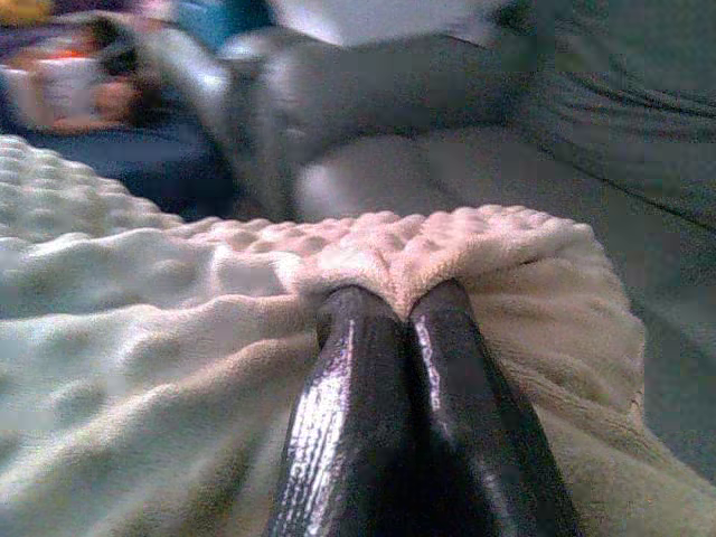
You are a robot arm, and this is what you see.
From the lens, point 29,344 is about ninety-five millimetres away.
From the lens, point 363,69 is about eight hundred forty-three millimetres away.
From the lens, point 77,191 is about one hundred eighty-eight millimetres away.
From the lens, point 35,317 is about one hundred twelve millimetres away.
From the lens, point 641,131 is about eight hundred seventy-one millimetres away.
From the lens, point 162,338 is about ninety-five millimetres away.
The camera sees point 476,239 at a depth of one hundred twelve millimetres.
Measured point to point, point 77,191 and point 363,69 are seven hundred forty-seven millimetres apart.
